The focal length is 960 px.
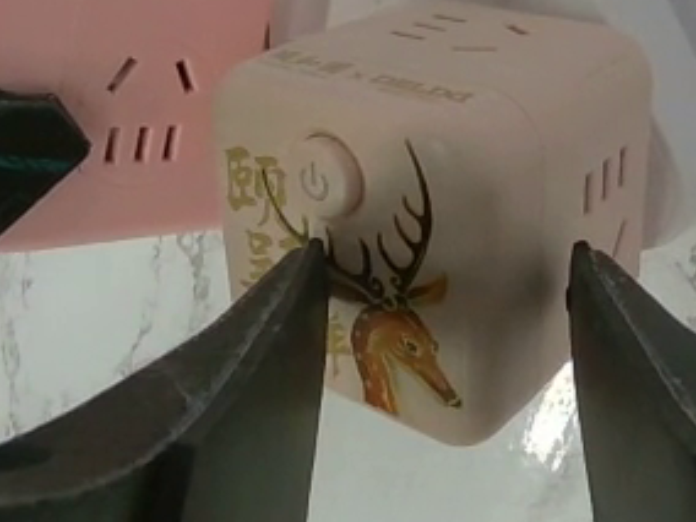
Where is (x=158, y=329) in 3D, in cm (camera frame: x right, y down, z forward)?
(-6.1, 2.1, 32.9)

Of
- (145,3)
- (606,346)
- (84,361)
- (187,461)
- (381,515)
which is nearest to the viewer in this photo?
(187,461)

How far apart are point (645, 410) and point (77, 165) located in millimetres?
121

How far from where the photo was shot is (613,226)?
0.16 m

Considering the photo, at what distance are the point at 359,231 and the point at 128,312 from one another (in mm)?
208

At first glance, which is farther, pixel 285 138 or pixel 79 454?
pixel 285 138

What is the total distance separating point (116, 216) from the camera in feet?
0.65

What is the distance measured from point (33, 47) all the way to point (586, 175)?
0.317 ft

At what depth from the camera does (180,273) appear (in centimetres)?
31.8

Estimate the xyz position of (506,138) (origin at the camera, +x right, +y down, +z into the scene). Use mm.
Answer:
(22, -17, 132)

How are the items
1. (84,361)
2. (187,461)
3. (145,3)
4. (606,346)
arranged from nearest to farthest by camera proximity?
(187,461), (606,346), (145,3), (84,361)

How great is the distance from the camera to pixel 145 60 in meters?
0.18

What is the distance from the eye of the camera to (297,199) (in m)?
0.15

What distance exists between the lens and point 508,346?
5.73 inches

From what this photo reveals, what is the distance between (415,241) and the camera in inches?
5.50

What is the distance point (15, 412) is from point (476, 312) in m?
0.29

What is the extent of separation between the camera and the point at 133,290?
1.098 feet

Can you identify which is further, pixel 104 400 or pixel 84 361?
pixel 84 361

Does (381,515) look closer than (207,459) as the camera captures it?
No

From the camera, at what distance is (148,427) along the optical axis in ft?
0.29

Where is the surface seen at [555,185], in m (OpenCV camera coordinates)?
(0.031, -0.011, 0.141)

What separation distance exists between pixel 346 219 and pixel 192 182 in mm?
67

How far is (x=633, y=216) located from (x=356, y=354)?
57 mm
